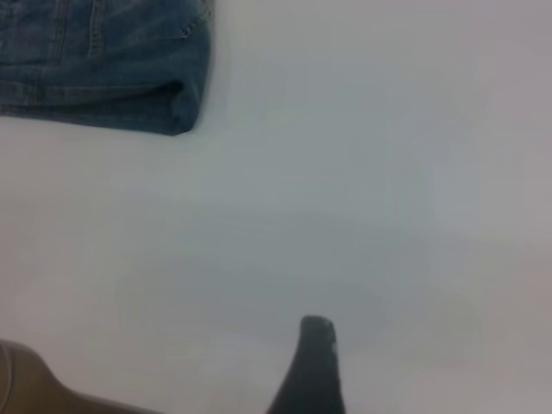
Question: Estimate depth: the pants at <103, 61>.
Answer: It's roughly 56.4 cm from the lens.

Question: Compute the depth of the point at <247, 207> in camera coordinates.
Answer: Its depth is about 48.8 cm.

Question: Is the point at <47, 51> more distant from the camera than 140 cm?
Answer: no

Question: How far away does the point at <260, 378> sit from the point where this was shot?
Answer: Close to 40.3 cm.

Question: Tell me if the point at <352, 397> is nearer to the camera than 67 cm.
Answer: yes

